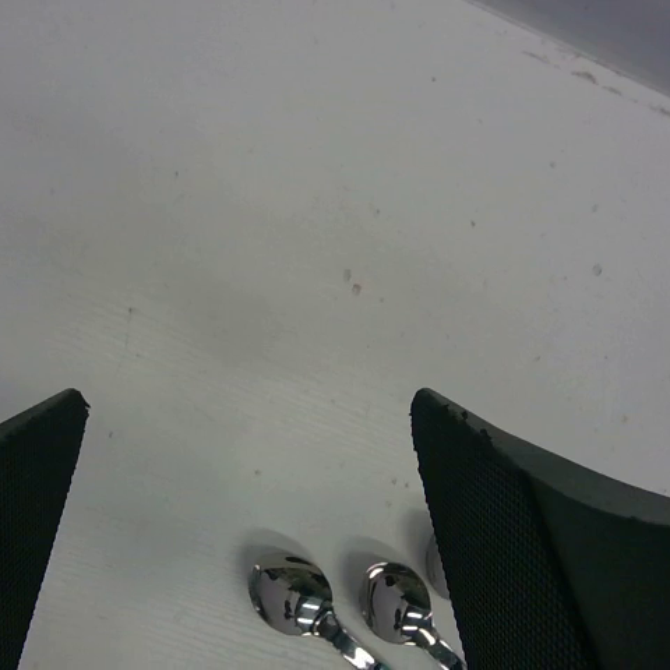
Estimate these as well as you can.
How far must I translate sideways so my jaws align with the spoons seen at [291, 598]? A rough figure will do.
Right 2 centimeters
How far in the gripper's pointing direction does the spoons seen at [291, 598] lie beyond the fingertips? A rough figure will do.
1 centimeter
